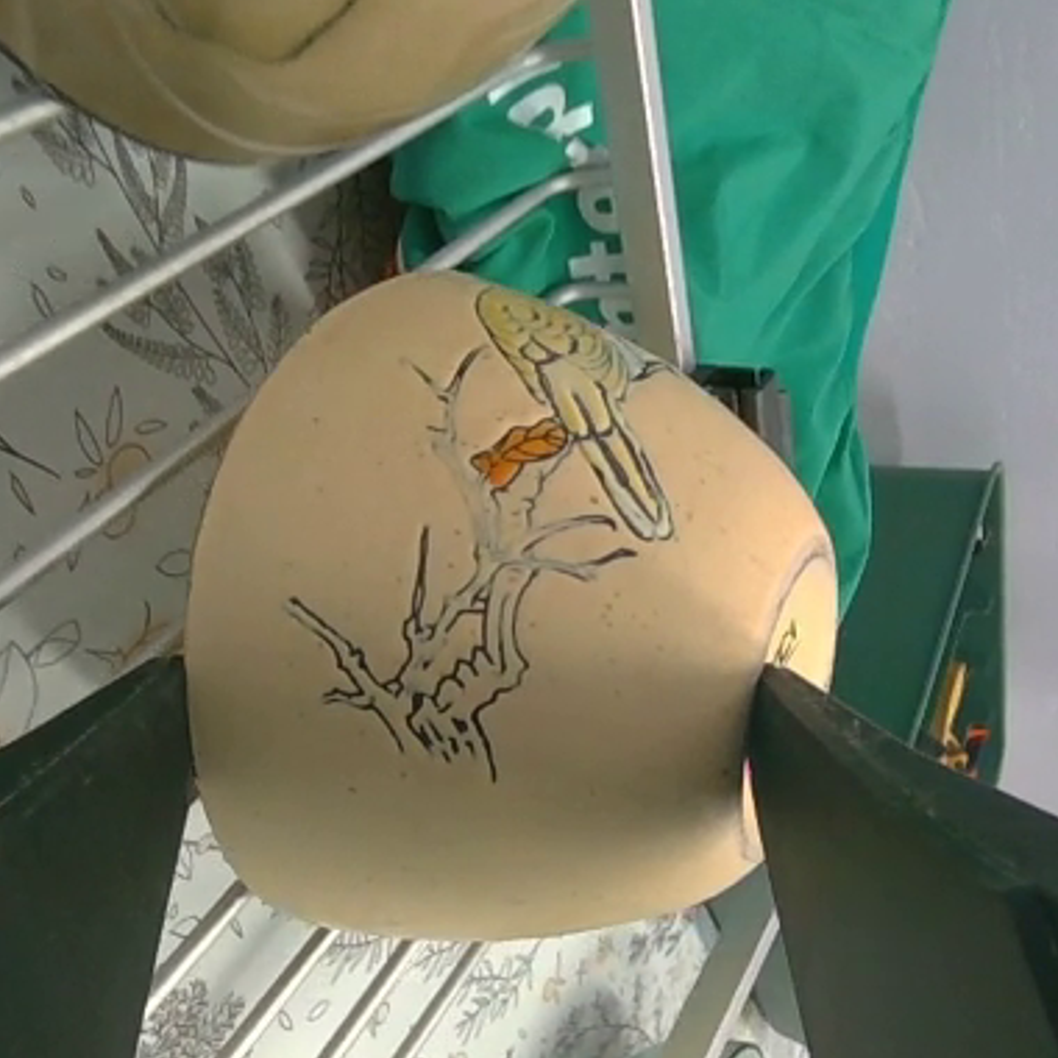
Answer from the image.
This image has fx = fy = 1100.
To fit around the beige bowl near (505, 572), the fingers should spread 0.07 m.
